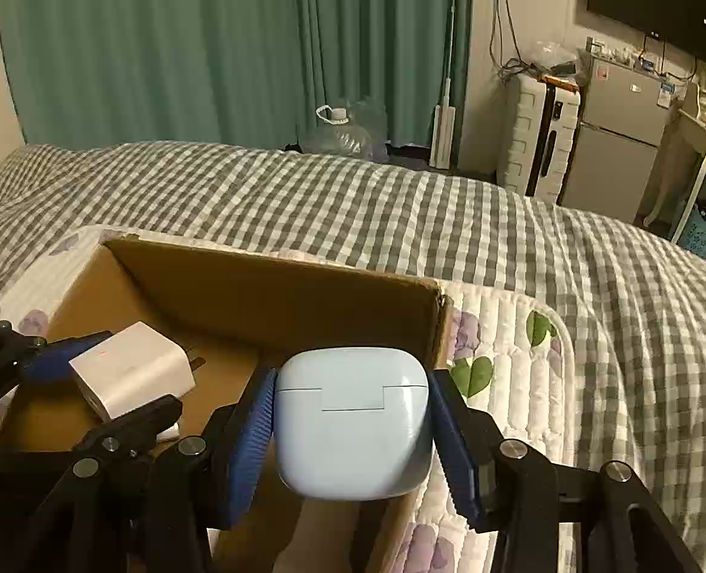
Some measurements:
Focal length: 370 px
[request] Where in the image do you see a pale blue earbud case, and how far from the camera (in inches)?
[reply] (351, 427), 4 in
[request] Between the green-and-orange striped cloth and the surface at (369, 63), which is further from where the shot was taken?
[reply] Not found.
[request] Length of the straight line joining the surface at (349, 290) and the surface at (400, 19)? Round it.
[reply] 77 in.
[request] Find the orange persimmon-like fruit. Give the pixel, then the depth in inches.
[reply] Can't see any orange persimmon-like fruit.
